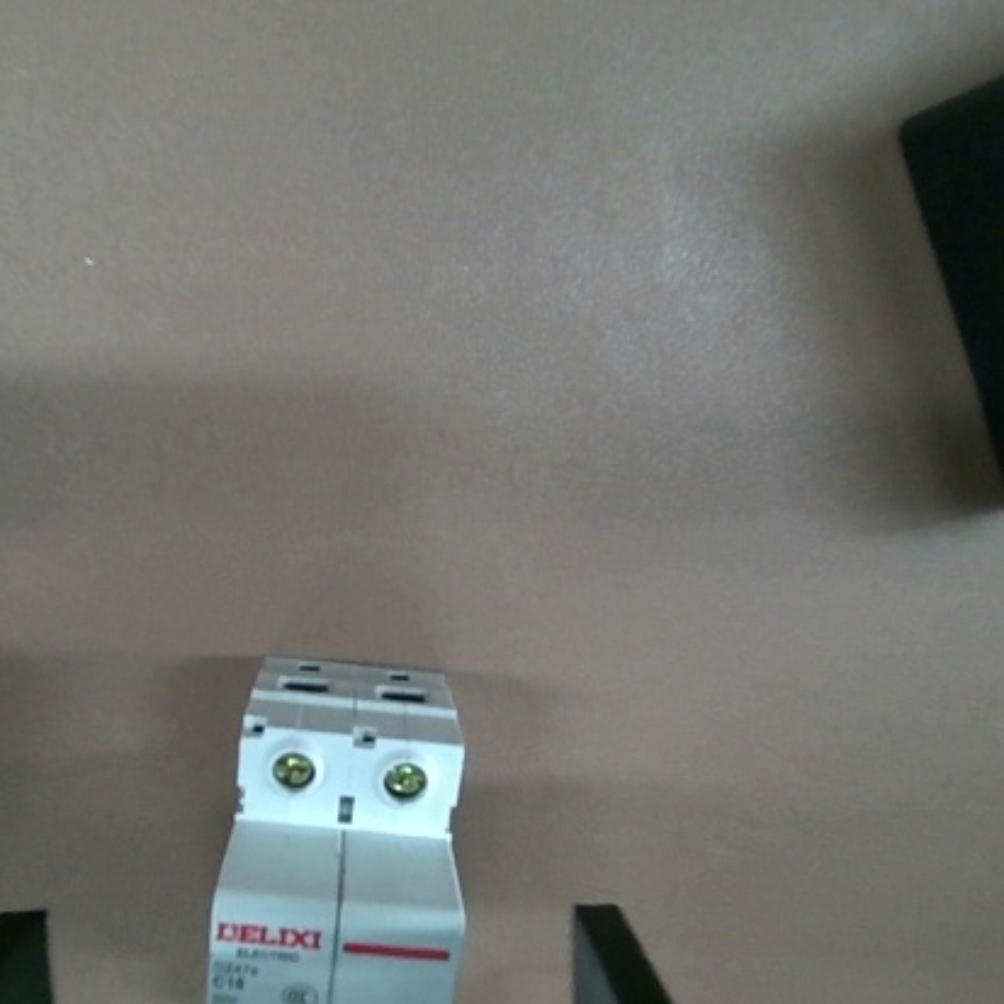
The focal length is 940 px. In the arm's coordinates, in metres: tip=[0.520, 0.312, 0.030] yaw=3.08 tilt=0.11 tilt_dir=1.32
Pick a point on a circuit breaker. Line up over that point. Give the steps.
Circuit breaker: pixel (334, 912)
Spot straight below the gripper: (310, 929)
Error right in the image ≈ 0.006 m
Error up in the image ≈ 0.020 m
Image right, in the arm's axes = (cos(yaw), sin(yaw)) = (cos(3.08), sin(3.08)) = (-0.998, 0.062)
Image up, in the arm's axes = (-sin(yaw), cos(yaw)) = (-0.062, -0.998)
Move = error right × image right + error up × image up = 0.006 × (-0.998, 0.062) + 0.020 × (-0.062, -0.998) = (-0.007, -0.020) m
Target = tip + move = (0.520, 0.312) + (-0.007, -0.020) = (0.513, 0.292) m
Distance to move = √((-0.007)² + (-0.020)²) = 0.021 m
Already lined up (within 0.02 m)? 0.021 ≥ 0.02, so no
